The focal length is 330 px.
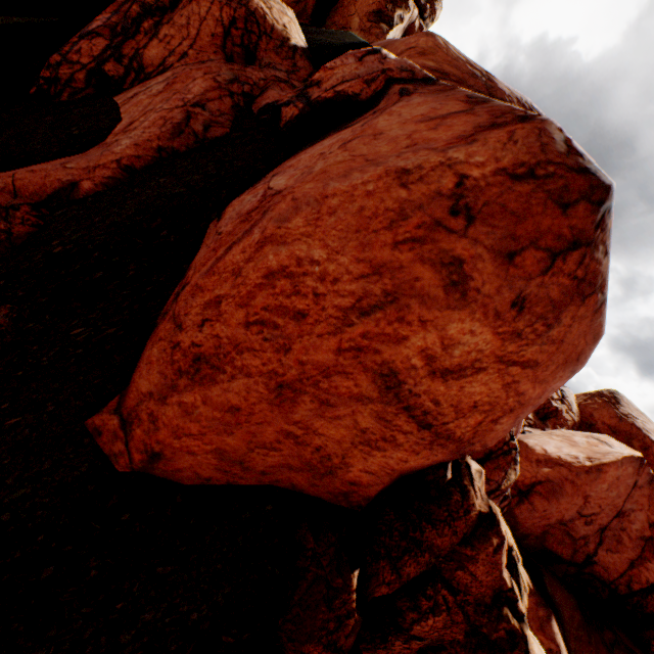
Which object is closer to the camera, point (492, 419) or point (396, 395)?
point (396, 395)

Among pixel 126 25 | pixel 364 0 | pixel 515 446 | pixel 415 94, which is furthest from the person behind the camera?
pixel 364 0

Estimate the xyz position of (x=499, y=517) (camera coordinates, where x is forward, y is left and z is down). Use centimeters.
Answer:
(371, -196, 217)

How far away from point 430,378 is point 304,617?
2.50m

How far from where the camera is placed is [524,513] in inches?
942

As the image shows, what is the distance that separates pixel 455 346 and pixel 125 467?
3.33 m

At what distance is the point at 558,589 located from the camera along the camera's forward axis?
76.1ft

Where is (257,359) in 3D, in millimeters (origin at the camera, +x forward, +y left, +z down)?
(2820, 604, 278)

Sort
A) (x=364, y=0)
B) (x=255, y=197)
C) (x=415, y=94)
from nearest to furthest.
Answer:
(x=255, y=197)
(x=415, y=94)
(x=364, y=0)

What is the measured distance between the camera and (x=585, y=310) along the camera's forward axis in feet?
9.21

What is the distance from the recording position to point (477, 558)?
348cm

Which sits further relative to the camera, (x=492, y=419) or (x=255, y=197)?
(x=255, y=197)

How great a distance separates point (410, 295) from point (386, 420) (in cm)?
121

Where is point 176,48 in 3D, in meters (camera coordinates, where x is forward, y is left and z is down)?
(6.50, 3.00, -5.54)

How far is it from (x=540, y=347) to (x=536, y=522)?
30.0 meters

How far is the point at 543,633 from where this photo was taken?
19328mm

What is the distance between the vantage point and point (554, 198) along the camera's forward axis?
2277mm

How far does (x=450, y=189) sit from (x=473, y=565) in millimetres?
3743

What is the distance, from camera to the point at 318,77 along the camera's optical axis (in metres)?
5.16

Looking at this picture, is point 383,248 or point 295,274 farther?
point 295,274

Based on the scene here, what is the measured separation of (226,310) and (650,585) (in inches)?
1644

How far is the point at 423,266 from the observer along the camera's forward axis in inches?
97.0

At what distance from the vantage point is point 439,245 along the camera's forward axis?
2447mm
